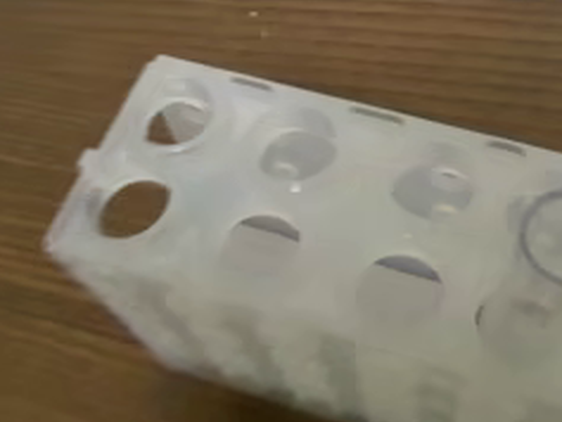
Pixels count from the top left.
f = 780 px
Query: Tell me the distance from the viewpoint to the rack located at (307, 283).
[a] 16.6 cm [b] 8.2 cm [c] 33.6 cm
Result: a
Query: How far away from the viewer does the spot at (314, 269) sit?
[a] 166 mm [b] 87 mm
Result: a
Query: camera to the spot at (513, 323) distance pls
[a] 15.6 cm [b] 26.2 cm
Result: a
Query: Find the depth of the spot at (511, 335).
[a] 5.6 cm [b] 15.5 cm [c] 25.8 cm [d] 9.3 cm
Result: b
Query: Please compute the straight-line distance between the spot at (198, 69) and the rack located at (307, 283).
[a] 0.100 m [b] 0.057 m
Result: b
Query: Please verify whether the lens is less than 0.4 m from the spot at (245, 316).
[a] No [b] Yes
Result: b
